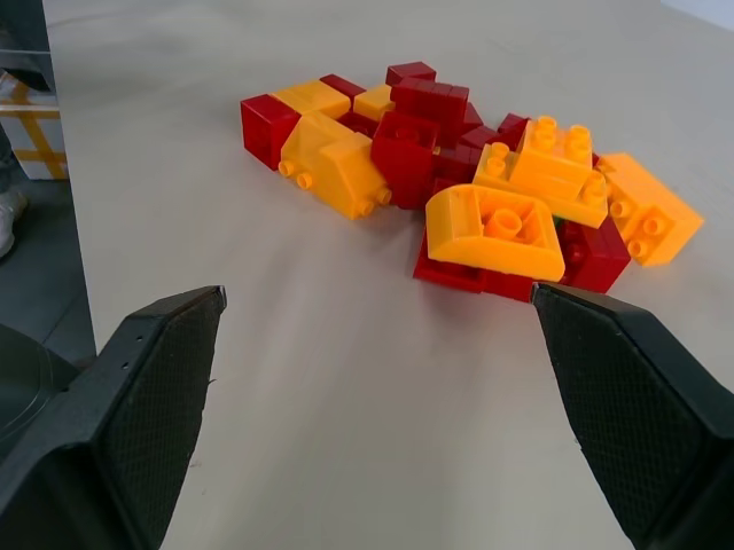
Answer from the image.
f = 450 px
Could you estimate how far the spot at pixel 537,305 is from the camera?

Approximately 103 mm.

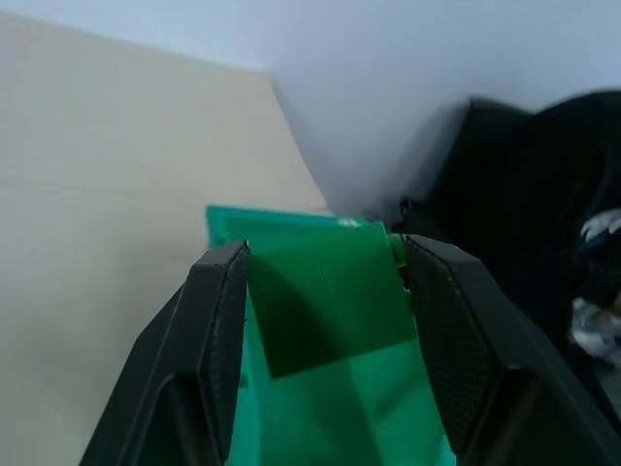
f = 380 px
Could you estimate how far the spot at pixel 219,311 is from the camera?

Approximately 68 mm.

